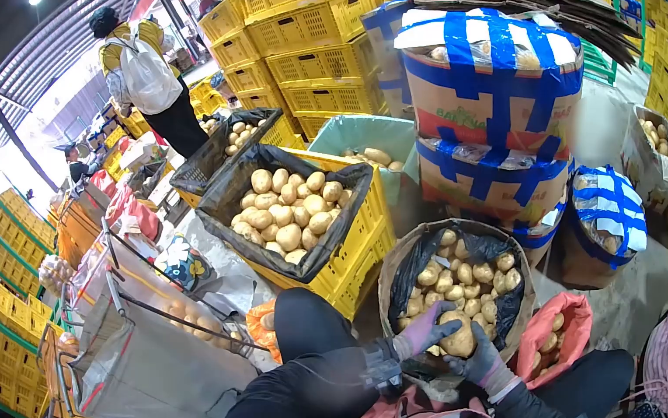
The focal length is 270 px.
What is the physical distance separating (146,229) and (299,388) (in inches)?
74.58

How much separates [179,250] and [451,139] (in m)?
1.37

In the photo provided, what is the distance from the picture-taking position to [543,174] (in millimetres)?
515

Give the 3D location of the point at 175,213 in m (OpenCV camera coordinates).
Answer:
(-1.278, 0.032, 1.895)

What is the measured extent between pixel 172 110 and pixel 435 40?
1.49m

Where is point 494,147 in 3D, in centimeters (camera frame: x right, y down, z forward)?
(40.4, -15.6, 57.8)

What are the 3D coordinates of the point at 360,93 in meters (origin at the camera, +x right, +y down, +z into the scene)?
(0.138, -0.597, 1.297)

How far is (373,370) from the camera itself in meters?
0.39

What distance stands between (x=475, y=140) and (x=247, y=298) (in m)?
1.14

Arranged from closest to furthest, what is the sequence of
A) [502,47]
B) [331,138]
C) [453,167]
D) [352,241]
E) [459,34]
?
[502,47] → [459,34] → [453,167] → [352,241] → [331,138]

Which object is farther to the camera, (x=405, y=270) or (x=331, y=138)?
(x=331, y=138)

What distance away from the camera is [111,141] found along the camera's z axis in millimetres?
3283

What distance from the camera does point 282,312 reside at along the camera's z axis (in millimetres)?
500

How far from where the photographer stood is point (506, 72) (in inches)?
14.47

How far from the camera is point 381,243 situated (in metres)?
1.01

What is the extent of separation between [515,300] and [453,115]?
0.56 metres

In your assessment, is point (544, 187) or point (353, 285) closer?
point (544, 187)

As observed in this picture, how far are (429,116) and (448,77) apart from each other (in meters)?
0.16

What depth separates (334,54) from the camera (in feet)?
3.83

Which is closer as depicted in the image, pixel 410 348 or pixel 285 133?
pixel 410 348

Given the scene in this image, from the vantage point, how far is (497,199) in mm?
634

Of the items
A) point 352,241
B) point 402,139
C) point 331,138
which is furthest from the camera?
point 331,138

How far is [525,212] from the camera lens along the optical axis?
63.2cm
